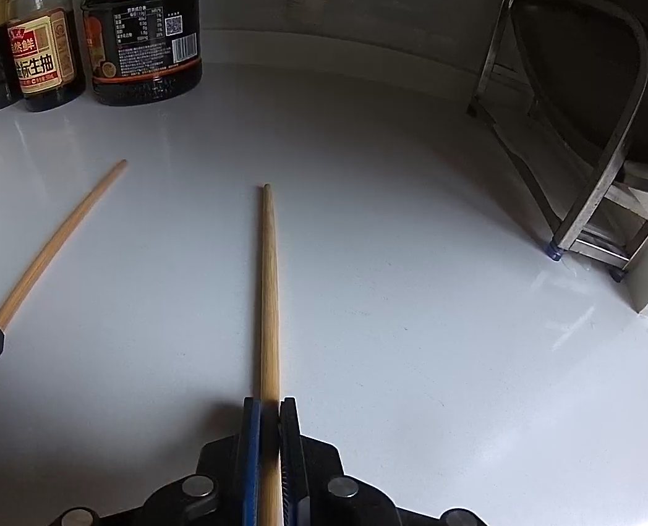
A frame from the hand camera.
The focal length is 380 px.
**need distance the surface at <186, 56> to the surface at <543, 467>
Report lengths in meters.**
0.359

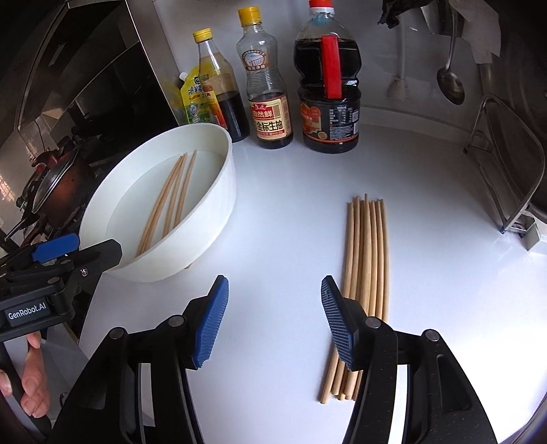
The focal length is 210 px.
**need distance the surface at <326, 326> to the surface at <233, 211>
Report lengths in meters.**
0.194

